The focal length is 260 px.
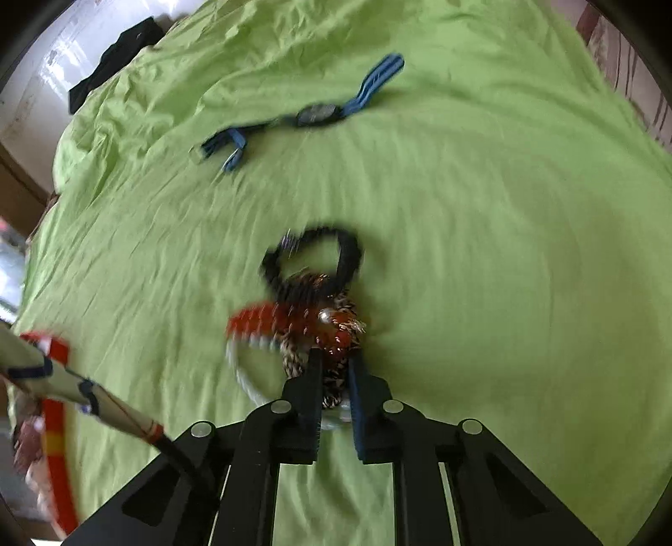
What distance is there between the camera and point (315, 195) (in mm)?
161

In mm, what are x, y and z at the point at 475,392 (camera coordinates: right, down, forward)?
(64, 45, 94)

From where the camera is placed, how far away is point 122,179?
0.288 meters

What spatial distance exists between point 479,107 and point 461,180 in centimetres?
10.2

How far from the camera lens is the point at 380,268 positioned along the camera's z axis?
13.0cm

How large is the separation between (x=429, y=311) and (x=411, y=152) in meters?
0.114

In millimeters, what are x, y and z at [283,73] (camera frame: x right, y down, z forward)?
(-56, -252, 218)

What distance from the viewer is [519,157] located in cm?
13.0

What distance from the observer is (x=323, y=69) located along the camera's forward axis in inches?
8.58

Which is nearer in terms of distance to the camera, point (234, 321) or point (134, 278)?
point (234, 321)

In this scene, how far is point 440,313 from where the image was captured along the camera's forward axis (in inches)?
4.44

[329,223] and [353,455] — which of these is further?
[329,223]

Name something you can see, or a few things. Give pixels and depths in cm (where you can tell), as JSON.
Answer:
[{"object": "black band", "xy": [313, 256]}, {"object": "bracelets", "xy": [294, 332]}, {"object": "watch", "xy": [315, 113], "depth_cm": 20.3}]

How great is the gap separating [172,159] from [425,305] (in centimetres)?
30.9

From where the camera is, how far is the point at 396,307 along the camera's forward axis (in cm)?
12.0

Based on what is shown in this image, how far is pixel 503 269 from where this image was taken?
11.0cm

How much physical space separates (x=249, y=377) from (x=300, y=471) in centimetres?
5.5

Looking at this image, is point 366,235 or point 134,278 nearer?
point 366,235
